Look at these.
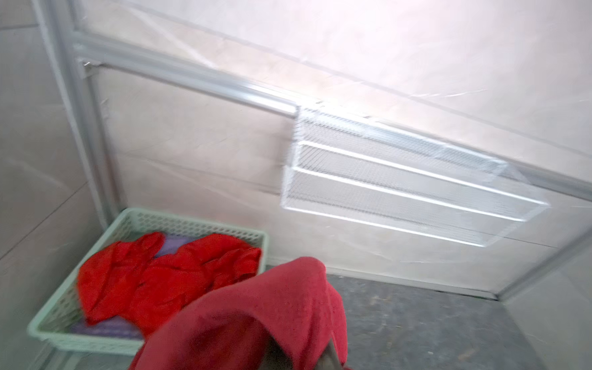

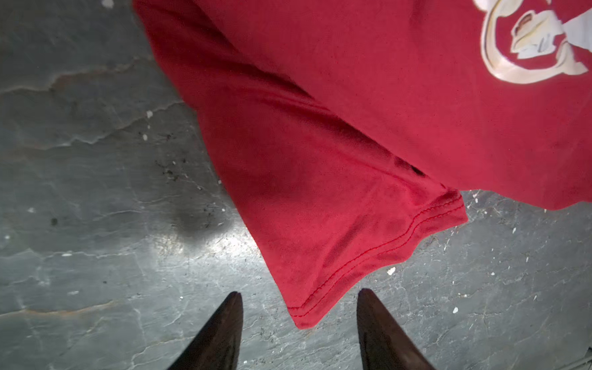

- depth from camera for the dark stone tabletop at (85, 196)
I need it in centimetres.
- 10.0 centimeters
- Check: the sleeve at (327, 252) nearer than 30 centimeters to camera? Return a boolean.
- true
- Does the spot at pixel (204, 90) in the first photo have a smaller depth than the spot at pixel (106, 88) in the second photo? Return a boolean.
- false
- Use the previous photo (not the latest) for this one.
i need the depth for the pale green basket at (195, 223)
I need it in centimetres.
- 55.8 centimeters
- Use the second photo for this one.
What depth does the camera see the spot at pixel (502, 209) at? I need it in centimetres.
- 20.8 centimeters
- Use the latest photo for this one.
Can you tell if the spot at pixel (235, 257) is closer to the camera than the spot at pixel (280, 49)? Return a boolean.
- false
